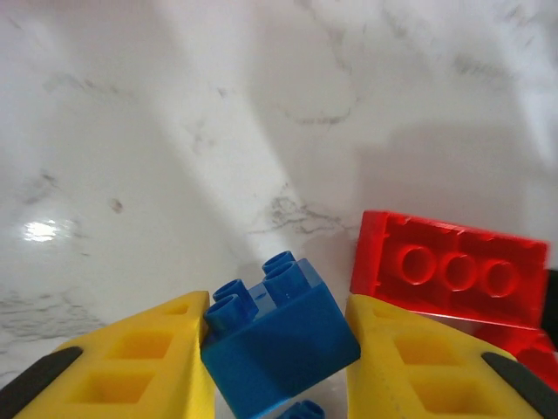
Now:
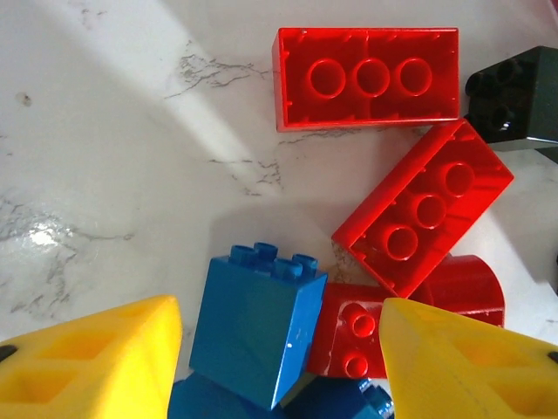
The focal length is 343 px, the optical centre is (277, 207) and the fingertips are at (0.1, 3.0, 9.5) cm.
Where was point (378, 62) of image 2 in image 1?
[469, 259]
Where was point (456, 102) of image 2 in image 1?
[537, 313]
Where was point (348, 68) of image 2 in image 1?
[438, 258]
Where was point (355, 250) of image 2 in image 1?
out of view
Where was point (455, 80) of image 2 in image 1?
[539, 292]
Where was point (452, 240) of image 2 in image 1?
out of view
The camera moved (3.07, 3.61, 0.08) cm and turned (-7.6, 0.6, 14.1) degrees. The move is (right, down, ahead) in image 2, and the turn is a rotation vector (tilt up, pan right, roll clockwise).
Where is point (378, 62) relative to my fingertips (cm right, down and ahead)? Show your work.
In image 1: (469, 259)
Lens distortion: small
With the camera's turn undone = (469, 259) rotated by (7.6, -0.6, -14.1) degrees = (465, 166)
Disparity in y = 166 - 62 = 104 px
Pixels from centre = 166 - 207 = -41 px
Depth = (focal length × move down - pixels from centre × move ahead) / disparity = (343 × 3.61 - (-41) × 0.08) / 104 = (1238.23 - (-3.28)) / 104 = 1241.51 / 104 = 11.9 cm
Right of the camera = (x - centre x) × depth / focal length = (378 - 277) × 11.9 / 343 = 3.5 cm
Down from the camera = (y - centre y) × depth / focal length = (62 - 207) × 11.9 / 343 = -5.0 cm
Offset = (right, down, depth) - fingertips = (3.5, -5.0, 11.9) - (0.1, 3.0, 9.5) = (3.4, -8.0, 2.4) cm
Between the fingers? no
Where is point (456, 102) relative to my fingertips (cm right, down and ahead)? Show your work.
In image 1: (537, 313)
Lens distortion: small
With the camera's turn undone = (537, 313) rotated by (7.6, -0.6, -14.1) degrees = (539, 201)
Disparity in y = 201 - 102 = 99 px
Pixels from centre = 201 - 207 = -6 px
Depth = (focal length × move down - pixels from centre × move ahead) / disparity = (343 × 3.61 - (-6) × 0.08) / 99 = (1238.23 - (-0.48)) / 99 = 1238.71 / 99 = 12.5 cm
Right of the camera = (x - centre x) × depth / focal length = (456 - 277) × 12.5 / 343 = 6.5 cm
Down from the camera = (y - centre y) × depth / focal length = (102 - 207) × 12.5 / 343 = -3.8 cm
Offset = (right, down, depth) - fingertips = (6.5, -3.8, 12.5) - (0.1, 3.0, 9.5) = (6.4, -6.8, 3.0) cm
Between the fingers? no
